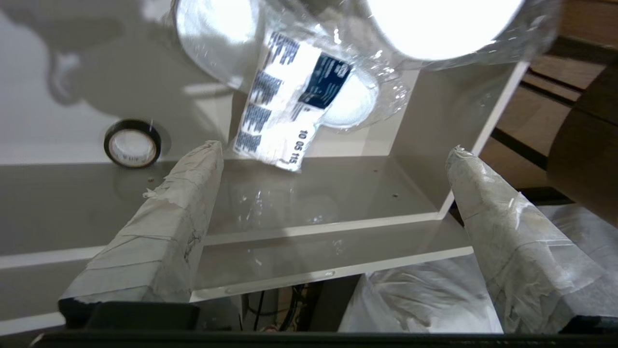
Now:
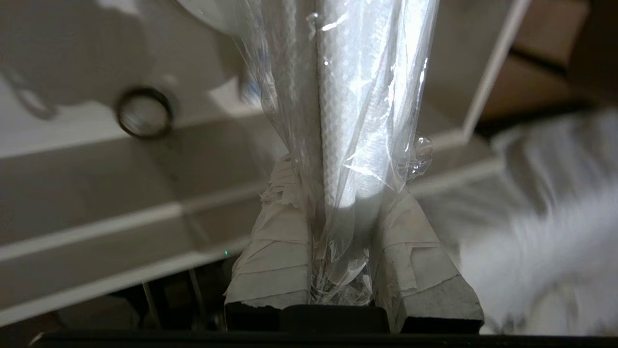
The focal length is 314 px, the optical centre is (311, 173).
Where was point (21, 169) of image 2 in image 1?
out of view
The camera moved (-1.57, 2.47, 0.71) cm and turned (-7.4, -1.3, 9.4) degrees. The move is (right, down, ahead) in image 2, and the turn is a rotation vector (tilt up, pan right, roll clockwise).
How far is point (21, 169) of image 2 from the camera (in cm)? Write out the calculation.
In image 1: out of view, so can't triangulate
Estimated depth ≈ 36.2 cm
